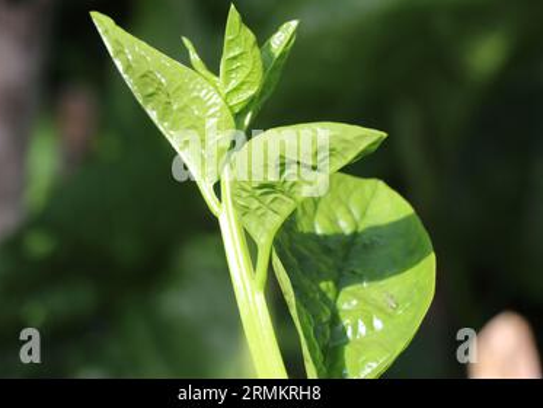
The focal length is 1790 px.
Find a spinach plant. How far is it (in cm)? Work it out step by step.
Position in the image: (287, 213)
Edge pixels: (101, 15), (395, 356)
Span in the image = √((395 − 101)² + (356 − 15)²) = 450 px
Actual span ≈ 15.8 cm
Depth = focal length × actual span ÷ span in the image = 1790 × 15.8 ÷ 450 = 62.8 cm
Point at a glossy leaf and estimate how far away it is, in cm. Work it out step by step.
Position in the image: (354, 277)
Edge pixels: (353, 376), (357, 178)
Span in the image = √((357 − 353)² + (376 − 178)²) = 198 px
Actual span ≈ 7.4 cm
Depth = focal length × actual span ÷ span in the image = 1790 × 7.4 ÷ 198 = 66.9 cm
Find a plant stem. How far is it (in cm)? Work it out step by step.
Position in the image: (248, 292)
Edge pixels: (224, 168), (271, 378)
Span in the image = √((271 − 224)² + (378 − 168)²) = 215 px
Actual span ≈ 7.1 cm
Depth = focal length × actual span ÷ span in the image = 1790 × 7.1 ÷ 215 = 59.1 cm
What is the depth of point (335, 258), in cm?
68.1
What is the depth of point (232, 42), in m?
0.624
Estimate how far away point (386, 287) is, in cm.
67.4
